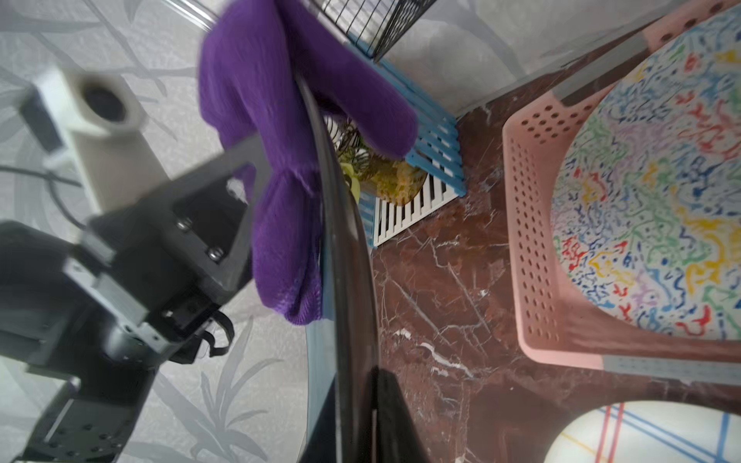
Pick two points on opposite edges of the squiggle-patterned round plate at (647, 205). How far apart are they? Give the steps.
True size ≈ 24.9 cm
Edges: (646, 59), (646, 329)
Apparent size = 329 - 59 = 270 px
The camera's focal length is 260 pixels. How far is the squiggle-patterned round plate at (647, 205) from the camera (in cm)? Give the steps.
Distance = focal length · true size / apparent size = 260 · 24.9 / 270 = 24.0 cm
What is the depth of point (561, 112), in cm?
33.5
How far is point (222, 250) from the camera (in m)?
0.140
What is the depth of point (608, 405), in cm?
25.5
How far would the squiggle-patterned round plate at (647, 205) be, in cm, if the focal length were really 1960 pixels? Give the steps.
Distance = focal length · true size / apparent size = 1960 · 24.9 / 270 = 180.8 cm
